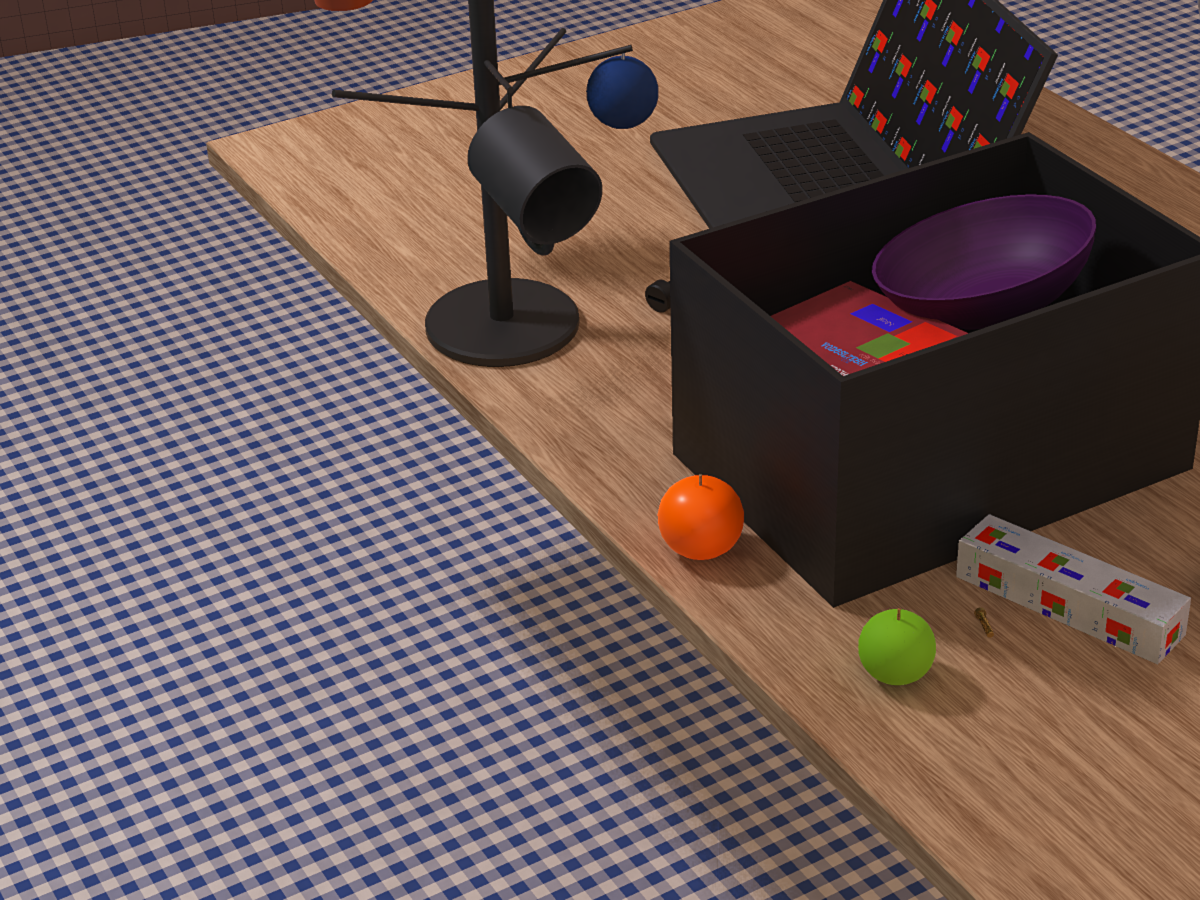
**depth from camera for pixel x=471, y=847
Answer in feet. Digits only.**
9.0

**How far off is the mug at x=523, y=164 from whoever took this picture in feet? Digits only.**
6.3

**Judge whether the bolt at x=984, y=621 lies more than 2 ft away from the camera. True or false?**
True

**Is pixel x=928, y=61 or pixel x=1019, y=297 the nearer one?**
pixel x=1019, y=297

